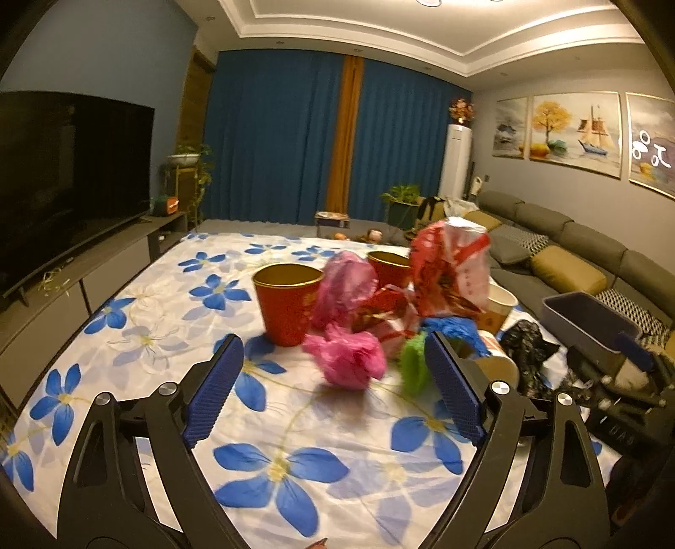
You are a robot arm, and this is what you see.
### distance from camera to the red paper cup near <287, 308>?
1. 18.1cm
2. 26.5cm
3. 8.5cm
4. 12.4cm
2

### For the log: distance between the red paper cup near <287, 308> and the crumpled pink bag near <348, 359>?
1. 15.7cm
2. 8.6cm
2

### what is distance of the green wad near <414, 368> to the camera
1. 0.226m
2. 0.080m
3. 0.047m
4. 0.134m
1

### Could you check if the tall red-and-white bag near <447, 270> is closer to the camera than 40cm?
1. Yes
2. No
1

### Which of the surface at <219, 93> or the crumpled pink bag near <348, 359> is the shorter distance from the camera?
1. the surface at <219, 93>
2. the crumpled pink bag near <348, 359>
2

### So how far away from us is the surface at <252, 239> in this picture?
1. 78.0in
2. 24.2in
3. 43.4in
2

